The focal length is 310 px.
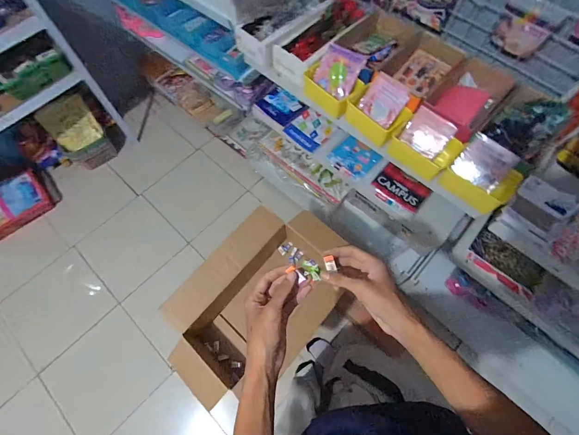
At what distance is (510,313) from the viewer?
3.573 feet

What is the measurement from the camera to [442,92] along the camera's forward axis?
952 mm

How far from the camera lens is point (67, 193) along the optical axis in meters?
1.648

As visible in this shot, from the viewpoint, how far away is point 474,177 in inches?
30.19

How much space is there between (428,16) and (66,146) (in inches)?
66.40

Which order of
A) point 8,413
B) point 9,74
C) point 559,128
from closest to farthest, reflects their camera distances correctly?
point 559,128 < point 9,74 < point 8,413

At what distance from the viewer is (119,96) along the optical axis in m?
1.659

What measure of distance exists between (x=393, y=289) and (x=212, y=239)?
49.85 inches

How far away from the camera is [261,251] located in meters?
0.889

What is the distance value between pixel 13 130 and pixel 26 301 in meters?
0.894

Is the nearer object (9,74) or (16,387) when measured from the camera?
(9,74)

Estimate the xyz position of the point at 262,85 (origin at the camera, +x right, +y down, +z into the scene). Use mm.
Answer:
(-111, -537, 1254)

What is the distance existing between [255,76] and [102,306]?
1578mm

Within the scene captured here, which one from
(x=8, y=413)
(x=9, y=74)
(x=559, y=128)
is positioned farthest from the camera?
(x=8, y=413)

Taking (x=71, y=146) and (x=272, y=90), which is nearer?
(x=272, y=90)

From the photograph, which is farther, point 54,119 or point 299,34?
point 54,119

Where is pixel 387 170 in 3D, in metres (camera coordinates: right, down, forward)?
(0.350, -0.166, 1.100)

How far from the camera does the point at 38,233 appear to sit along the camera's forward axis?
1.613 m

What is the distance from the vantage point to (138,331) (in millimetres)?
1398

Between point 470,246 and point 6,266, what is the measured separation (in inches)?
82.77

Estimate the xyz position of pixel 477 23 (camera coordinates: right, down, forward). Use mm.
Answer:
(515, -533, 843)

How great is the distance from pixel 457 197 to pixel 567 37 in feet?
1.415

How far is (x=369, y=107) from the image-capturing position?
0.858 metres
